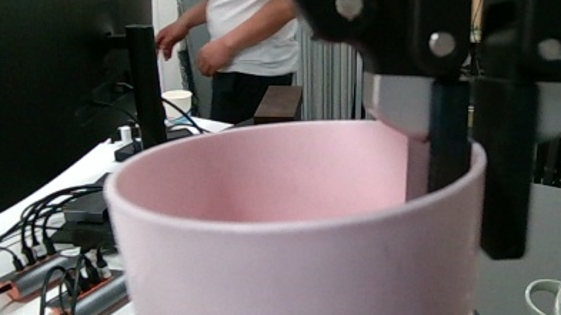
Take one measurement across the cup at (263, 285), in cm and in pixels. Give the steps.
True size ~ 6.0 cm
Edges: (129, 285), (473, 285)
Size in pixels = 473 - 129 = 344 px
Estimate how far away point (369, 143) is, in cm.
13.8
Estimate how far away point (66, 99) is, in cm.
76.8
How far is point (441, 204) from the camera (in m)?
0.087
